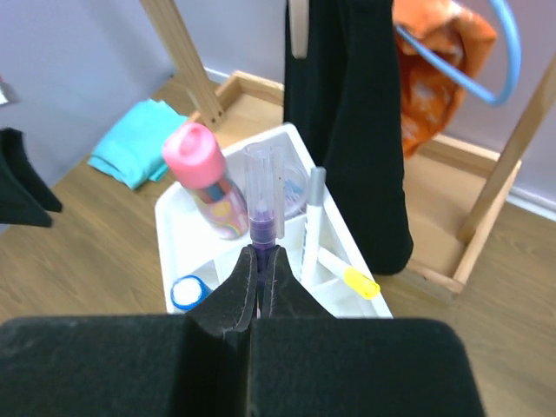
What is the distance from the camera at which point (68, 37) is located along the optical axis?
0.690 metres

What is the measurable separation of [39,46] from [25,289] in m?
0.470

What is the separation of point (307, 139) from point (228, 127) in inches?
15.74

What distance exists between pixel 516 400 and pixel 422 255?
0.660ft

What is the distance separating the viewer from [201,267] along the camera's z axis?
298 millimetres

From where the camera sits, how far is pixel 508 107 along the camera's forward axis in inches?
17.78

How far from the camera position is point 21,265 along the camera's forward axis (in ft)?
2.157

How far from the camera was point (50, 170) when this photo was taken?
781 millimetres

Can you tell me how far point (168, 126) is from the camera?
73.1cm

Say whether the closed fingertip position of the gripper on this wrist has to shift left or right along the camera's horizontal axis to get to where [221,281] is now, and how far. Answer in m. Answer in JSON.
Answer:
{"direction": "left", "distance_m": 0.044}

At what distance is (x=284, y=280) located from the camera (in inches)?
4.14

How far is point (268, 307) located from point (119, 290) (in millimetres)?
582

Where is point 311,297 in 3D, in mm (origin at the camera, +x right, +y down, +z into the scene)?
(8, 23, 91)

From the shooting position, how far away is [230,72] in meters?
0.816

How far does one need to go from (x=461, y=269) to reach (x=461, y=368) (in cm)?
46.3

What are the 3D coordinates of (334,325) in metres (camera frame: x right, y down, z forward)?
(0.005, 0.011, 0.034)

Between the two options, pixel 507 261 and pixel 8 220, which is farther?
pixel 507 261

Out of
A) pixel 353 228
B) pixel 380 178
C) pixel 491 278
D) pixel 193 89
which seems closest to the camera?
pixel 380 178

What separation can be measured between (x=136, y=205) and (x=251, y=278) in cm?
63.0

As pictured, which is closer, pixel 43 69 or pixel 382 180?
pixel 382 180

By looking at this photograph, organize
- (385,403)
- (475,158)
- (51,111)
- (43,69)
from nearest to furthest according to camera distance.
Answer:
(385,403), (475,158), (43,69), (51,111)

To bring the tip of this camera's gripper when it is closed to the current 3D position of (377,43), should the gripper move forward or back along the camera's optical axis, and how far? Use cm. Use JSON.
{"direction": "forward", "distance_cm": 3.4}

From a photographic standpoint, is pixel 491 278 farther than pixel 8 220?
Yes

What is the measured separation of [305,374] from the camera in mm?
31

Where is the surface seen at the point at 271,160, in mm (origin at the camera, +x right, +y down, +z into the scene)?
(-3, -17, 118)

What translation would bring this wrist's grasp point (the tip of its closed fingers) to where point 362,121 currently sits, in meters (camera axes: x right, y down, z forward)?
(0.061, -0.079, 0.079)

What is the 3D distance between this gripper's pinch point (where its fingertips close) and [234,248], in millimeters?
149
